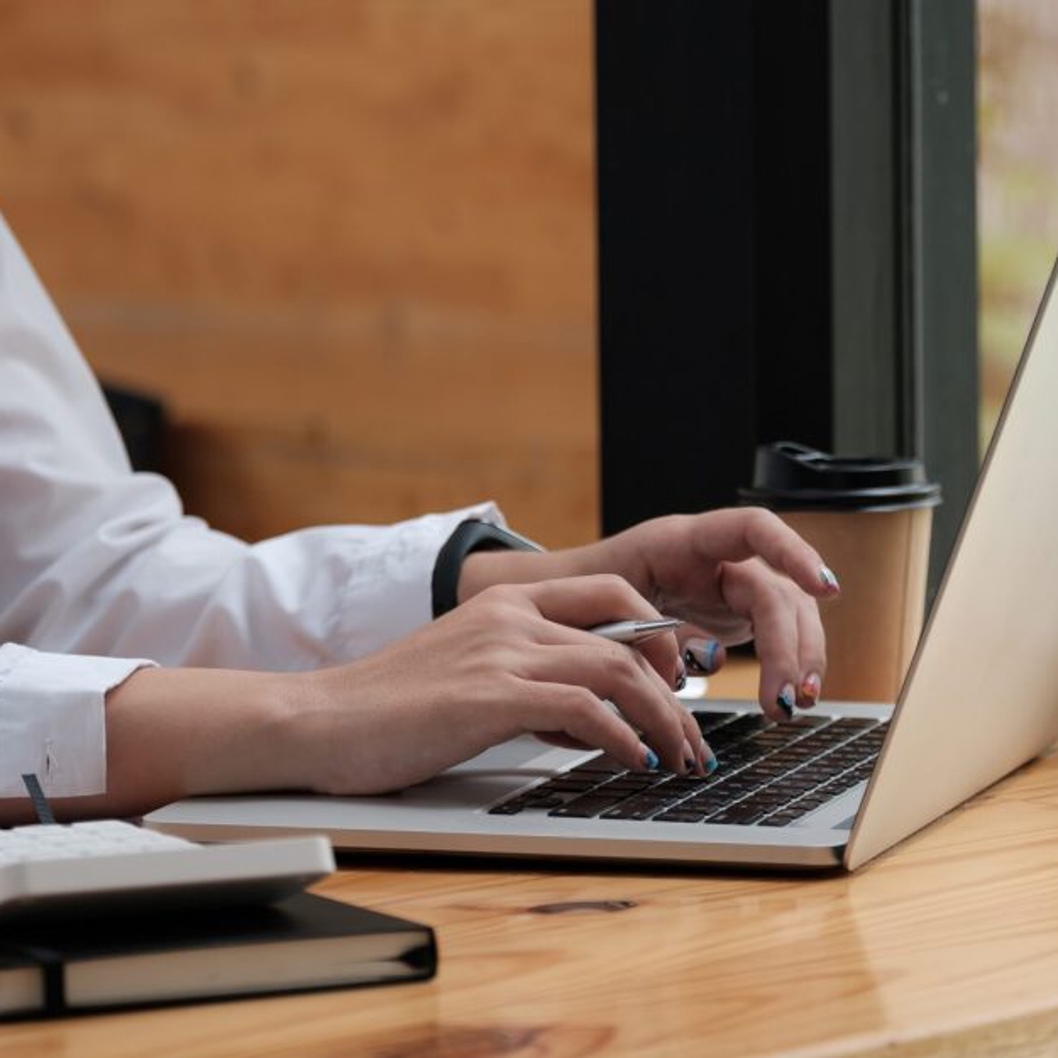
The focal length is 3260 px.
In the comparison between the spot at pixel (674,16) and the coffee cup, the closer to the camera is the coffee cup.
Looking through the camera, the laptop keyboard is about 1.3 m away.
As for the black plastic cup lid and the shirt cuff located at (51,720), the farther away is the black plastic cup lid.
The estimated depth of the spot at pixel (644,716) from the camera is 1.2 m.
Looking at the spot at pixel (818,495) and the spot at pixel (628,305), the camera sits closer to the spot at pixel (818,495).
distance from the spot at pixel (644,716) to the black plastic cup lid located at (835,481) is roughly 0.3 m
